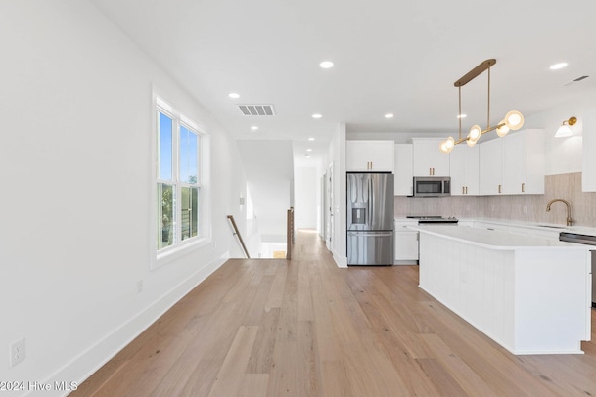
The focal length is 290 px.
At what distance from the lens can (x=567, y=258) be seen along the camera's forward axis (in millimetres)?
2402

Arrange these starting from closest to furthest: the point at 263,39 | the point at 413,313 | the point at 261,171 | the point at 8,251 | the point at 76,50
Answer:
the point at 8,251 → the point at 76,50 → the point at 263,39 → the point at 413,313 → the point at 261,171

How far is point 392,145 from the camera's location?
560 centimetres

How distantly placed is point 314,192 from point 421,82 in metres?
9.03

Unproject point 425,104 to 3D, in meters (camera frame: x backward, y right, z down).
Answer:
(-4.31, 1.89, -1.40)

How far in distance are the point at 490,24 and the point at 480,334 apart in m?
2.69

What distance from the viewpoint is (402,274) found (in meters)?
4.98

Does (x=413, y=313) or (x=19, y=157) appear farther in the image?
(x=413, y=313)

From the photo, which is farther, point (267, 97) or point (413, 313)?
point (267, 97)

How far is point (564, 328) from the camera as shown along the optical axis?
241 centimetres

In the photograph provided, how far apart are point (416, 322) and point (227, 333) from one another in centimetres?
188

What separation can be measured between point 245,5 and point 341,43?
3.03 feet

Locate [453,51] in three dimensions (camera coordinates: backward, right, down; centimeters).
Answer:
(-275, 148, -140)

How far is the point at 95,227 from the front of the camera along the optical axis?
2211mm

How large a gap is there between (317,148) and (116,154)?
19.6 ft

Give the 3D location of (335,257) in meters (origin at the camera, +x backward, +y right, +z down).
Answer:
(-5.96, 0.76, 1.20)

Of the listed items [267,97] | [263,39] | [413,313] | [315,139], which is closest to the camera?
[263,39]

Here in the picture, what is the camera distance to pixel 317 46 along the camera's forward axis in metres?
2.68

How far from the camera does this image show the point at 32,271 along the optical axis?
67.1 inches

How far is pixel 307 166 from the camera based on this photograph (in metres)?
12.1

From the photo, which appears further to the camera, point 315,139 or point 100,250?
point 315,139

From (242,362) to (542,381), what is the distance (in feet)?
7.02

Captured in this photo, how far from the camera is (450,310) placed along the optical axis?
10.8ft
